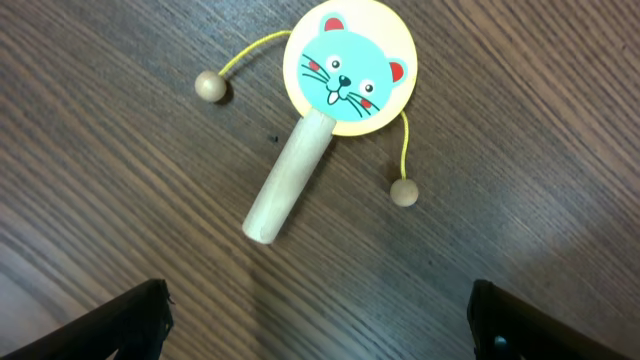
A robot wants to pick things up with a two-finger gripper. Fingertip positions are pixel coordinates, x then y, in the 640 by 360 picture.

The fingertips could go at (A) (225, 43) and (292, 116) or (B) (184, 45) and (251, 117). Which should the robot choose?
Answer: B

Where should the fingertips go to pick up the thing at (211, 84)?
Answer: [[191, 44], [249, 115]]

